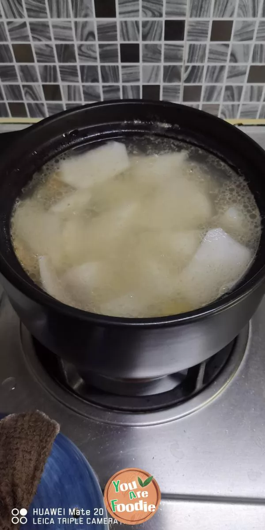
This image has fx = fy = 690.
Find the distance between the white radish chunk located at (x=213, y=268) and the camera. No need to be exact. Use a full sentence.
Seen from the camera, the white radish chunk located at (x=213, y=268) lies at a depth of 512 millimetres.
Please identify which of the spot at pixel (x=36, y=107) and the spot at pixel (x=164, y=208) is nearest the camera. Use a full sentence.
Of the spot at pixel (x=36, y=107) and the spot at pixel (x=164, y=208), the one in front from the camera's view is the spot at pixel (x=164, y=208).
Given the spot at pixel (x=232, y=69) and the spot at pixel (x=73, y=428), return the one closer to the camera. Use a full sentence.
For the spot at pixel (x=232, y=69) versus the spot at pixel (x=73, y=428), closer to the camera is the spot at pixel (x=73, y=428).
Estimate the distance that separates the spot at pixel (x=164, y=208) and the white radish chunk located at (x=213, y=268). No need to be exact. Use a full sentence.
The Euclidean distance from the spot at pixel (x=164, y=208) to the white radish chunk located at (x=213, y=268) measures 76 millimetres.
